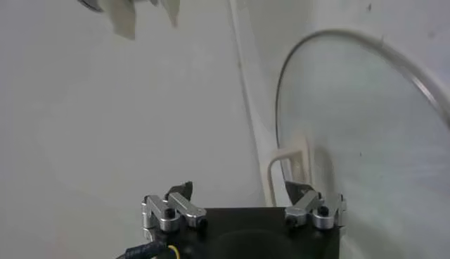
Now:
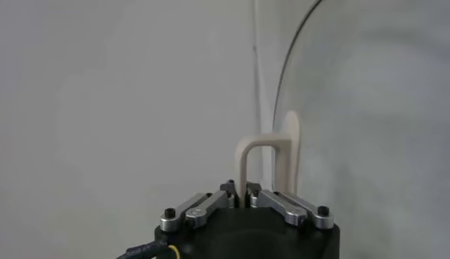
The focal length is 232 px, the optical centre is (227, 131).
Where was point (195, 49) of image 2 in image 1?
[186, 74]
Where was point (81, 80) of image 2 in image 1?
[85, 115]
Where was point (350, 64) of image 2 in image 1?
[313, 92]
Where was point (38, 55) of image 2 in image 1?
[45, 98]
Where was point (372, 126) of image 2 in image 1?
[334, 142]
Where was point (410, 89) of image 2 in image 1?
[352, 117]
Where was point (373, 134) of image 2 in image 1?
[335, 148]
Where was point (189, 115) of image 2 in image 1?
[188, 135]
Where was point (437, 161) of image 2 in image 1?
[374, 170]
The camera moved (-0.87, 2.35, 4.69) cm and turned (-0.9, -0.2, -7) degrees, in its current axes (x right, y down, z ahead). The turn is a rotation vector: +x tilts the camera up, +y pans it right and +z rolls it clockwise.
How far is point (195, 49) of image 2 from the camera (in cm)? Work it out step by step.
In image 1: (186, 74)
Lens distortion: small
Corrected for the turn = (186, 74) rotated by (0.9, 0.2, 7) degrees = (194, 66)
Shift in y = 66 − 49 = 17 px
Pixels from centre = 66 − 131 = -65 px
Depth = (focal length × move down − pixels from centre × move ahead) / shift = (232 × 2.35 − (-65) × 4.69) / 17 = (545.2 − (-304.85)) / 17 = 850.05 / 17 = 50.0 cm
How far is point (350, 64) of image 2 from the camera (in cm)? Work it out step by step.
In image 1: (313, 92)
Lens distortion: small
Corrected for the turn = (313, 92) rotated by (0.9, 0.2, 7) degrees = (318, 99)
Shift in y = 99 − 64 = 35 px
Pixels from centre = 99 − 131 = -32 px
Depth = (focal length × move down − pixels from centre × move ahead) / shift = (232 × 2.35 − (-32) × 4.69) / 35 = (545.2 − (-150.08)) / 35 = 695.28 / 35 = 19.9 cm
